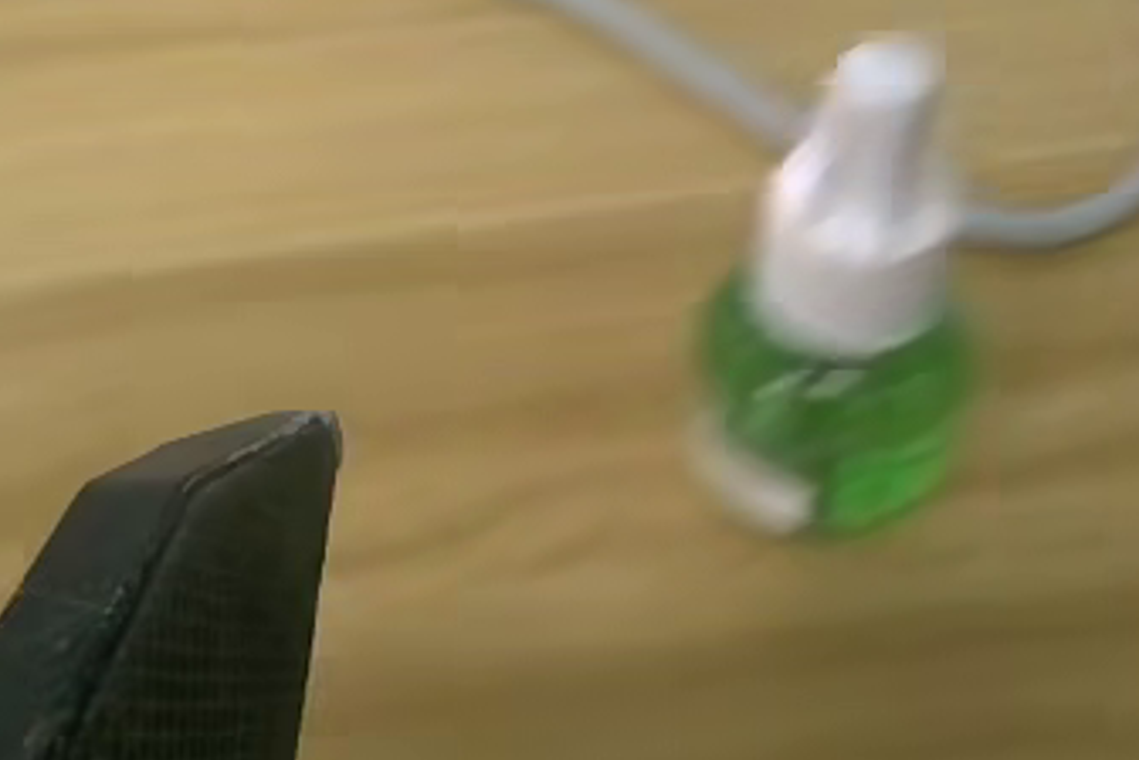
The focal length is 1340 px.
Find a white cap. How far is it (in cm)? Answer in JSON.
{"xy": [859, 218], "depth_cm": 16.8}
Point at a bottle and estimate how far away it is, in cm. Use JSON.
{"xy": [835, 364], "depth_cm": 17.9}
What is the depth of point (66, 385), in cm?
22.5
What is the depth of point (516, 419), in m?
0.223
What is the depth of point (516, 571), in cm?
20.3
